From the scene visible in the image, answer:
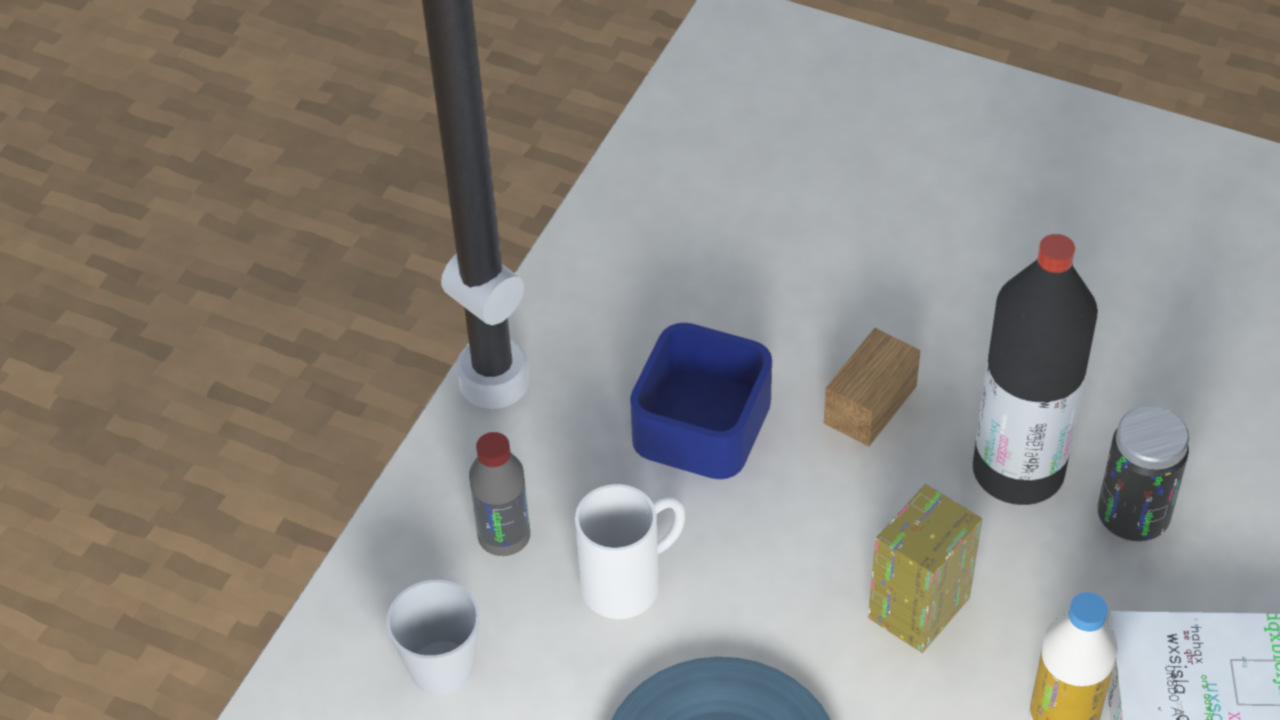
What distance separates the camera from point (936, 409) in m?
2.18

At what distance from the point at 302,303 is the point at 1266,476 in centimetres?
153.2

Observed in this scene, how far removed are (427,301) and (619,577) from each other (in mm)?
1272

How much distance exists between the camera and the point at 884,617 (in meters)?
2.01

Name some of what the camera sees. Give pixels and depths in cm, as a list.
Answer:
- jar (1143, 473): 199.7 cm
- bottle (1034, 377): 196.5 cm

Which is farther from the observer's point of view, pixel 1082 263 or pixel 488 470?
pixel 1082 263

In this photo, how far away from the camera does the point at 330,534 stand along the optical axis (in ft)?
9.66

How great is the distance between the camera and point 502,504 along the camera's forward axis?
202.6cm

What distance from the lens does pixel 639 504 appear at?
2.01 meters

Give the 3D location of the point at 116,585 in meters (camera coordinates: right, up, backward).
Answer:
(-0.675, -0.291, -2.903)

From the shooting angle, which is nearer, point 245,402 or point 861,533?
point 861,533

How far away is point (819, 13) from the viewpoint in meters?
2.55

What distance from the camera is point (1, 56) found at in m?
3.55

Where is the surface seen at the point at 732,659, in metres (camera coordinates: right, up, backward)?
(0.081, -0.264, -1.983)

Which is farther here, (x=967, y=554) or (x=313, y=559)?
(x=313, y=559)

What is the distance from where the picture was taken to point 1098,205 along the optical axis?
235.0 centimetres

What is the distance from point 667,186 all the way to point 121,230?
1.21 m

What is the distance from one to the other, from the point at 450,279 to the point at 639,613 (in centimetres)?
35.6
